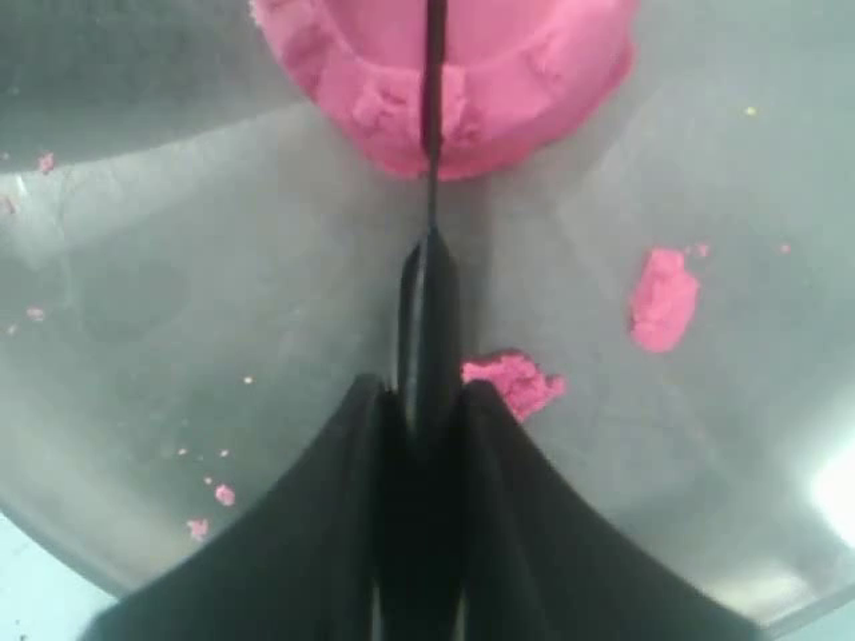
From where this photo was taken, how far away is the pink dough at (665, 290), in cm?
13.5 centimeters

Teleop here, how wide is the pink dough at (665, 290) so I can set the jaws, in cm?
1.3 centimeters

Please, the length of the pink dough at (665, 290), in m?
0.021 meters

